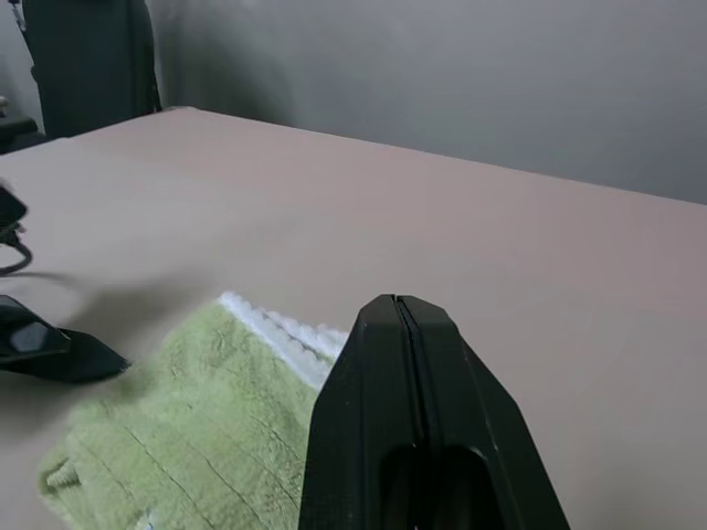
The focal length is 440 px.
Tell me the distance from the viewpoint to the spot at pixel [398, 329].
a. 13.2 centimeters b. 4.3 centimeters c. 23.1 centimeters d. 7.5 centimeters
d. 7.5 centimeters
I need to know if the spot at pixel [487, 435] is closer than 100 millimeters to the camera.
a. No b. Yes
b. Yes
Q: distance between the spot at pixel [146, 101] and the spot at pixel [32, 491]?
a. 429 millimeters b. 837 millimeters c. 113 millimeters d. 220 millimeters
b. 837 millimeters
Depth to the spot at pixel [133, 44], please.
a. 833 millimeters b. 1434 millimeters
a. 833 millimeters
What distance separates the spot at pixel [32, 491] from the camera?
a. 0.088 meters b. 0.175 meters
b. 0.175 meters
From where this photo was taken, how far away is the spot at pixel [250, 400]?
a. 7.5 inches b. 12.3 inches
a. 7.5 inches
